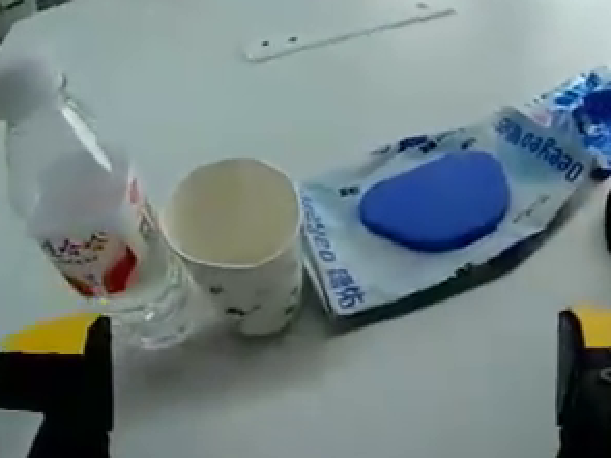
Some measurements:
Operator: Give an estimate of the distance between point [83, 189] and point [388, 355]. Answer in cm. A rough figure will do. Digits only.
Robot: 17
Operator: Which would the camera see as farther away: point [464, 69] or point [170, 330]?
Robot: point [464, 69]
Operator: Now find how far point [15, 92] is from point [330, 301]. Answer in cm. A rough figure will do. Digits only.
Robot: 18
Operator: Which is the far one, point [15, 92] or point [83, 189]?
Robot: point [83, 189]
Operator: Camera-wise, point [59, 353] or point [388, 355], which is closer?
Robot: point [59, 353]
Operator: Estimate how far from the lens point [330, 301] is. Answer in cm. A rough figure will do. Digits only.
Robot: 24
